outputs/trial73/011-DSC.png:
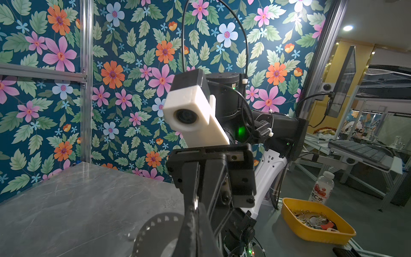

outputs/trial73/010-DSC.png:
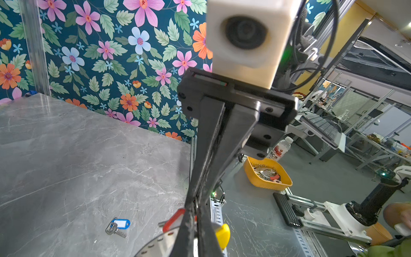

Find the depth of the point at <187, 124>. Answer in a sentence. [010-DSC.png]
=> The distance from the camera to the point at <187, 124> is 30.8 in.
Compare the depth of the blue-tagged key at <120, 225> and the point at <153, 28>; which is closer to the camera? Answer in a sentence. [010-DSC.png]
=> Of the two, the blue-tagged key at <120, 225> and the point at <153, 28>, the one nearest the camera is the blue-tagged key at <120, 225>.
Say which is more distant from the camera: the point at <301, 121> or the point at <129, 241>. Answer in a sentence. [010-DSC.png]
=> Comparing the point at <301, 121> with the point at <129, 241>, the object at greater depth is the point at <301, 121>.
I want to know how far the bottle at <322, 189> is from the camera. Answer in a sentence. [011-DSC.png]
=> The bottle at <322, 189> appears at a camera distance of 28.5 in.
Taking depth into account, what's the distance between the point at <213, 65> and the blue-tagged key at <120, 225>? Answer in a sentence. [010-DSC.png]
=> The straight-line distance between the point at <213, 65> and the blue-tagged key at <120, 225> is 17.6 in.
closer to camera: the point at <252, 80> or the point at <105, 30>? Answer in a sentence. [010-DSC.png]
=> Comparing the point at <252, 80> with the point at <105, 30>, the nearer to the camera is the point at <252, 80>.
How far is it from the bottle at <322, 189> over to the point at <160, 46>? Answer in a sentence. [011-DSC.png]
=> The bottle at <322, 189> and the point at <160, 46> are 40.3 in apart.
